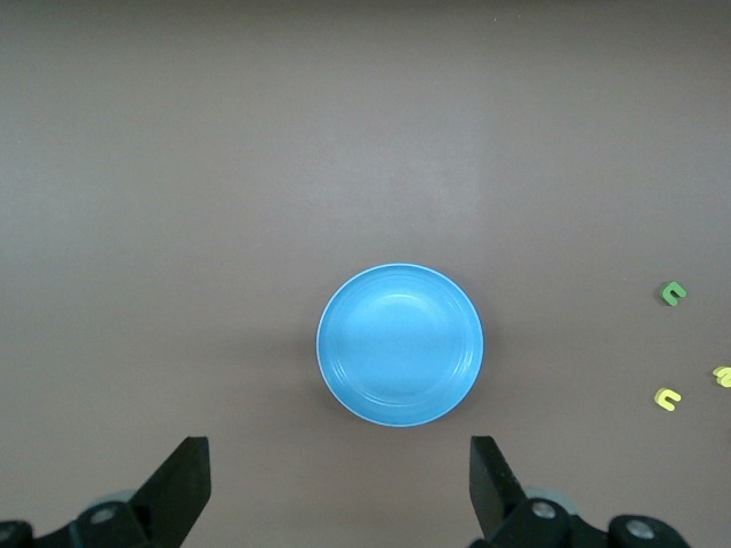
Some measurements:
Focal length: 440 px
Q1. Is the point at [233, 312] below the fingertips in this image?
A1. No.

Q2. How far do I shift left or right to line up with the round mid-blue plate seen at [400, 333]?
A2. It comes to 1.9in right.

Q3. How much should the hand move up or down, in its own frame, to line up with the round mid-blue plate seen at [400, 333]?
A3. You'd move 1.5in down.

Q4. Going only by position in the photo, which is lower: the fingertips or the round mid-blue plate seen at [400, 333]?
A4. In the photo, the fingertips appear lower than the round mid-blue plate seen at [400, 333].

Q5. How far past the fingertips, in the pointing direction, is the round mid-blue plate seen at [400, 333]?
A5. 14.7in ahead.

